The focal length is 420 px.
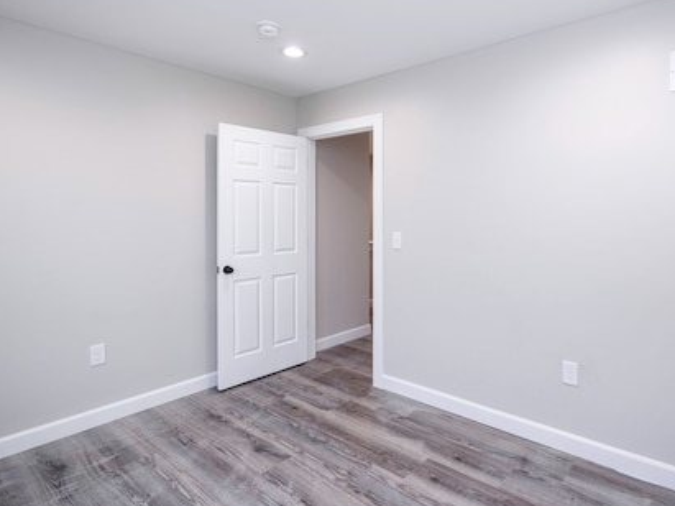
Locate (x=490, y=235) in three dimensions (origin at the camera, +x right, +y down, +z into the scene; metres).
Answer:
(0.99, -0.12, 2.60)

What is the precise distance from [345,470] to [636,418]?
1527 millimetres

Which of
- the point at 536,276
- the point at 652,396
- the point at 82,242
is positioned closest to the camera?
the point at 652,396

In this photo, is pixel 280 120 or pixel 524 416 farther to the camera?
pixel 280 120

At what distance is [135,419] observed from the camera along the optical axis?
3008 mm

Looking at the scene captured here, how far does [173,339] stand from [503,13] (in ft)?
9.99

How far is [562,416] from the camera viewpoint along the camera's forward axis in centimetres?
233

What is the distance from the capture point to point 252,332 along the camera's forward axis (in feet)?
11.5

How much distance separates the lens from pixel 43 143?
2.65 metres

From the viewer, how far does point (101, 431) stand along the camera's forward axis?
2.88m

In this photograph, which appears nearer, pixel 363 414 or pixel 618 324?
pixel 618 324

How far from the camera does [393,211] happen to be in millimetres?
3162

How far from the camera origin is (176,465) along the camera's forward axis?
245 cm

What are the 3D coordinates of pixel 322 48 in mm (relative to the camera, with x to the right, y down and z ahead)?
(-83, -1335, 2679)

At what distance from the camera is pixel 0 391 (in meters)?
2.63

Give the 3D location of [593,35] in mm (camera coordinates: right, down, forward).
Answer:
(1388, -1179, 2050)

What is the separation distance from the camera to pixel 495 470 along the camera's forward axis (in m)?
2.21

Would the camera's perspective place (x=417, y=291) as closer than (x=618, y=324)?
No

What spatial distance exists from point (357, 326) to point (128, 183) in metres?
2.63

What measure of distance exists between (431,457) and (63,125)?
9.51 ft

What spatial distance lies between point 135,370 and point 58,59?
202 cm

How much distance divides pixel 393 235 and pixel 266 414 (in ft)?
4.94

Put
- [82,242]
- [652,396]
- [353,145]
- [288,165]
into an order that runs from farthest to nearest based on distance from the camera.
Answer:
[353,145] > [288,165] > [82,242] > [652,396]
